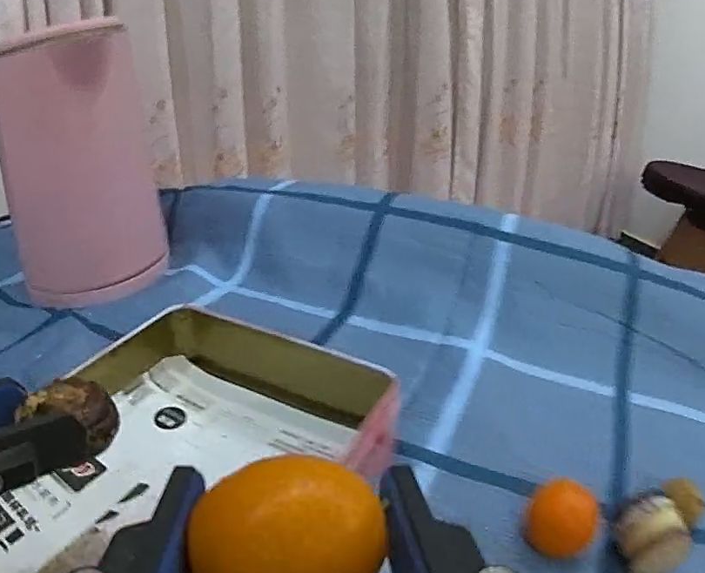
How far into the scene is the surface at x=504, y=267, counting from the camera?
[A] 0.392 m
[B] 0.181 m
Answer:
[A]
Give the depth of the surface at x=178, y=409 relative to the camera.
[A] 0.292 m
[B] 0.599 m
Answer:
[A]
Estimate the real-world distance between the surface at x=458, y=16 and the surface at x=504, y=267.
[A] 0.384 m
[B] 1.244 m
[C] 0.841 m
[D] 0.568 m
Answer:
[B]
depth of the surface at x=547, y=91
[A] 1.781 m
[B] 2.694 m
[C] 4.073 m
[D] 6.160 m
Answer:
[A]
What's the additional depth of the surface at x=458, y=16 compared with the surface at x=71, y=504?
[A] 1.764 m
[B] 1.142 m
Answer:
[B]
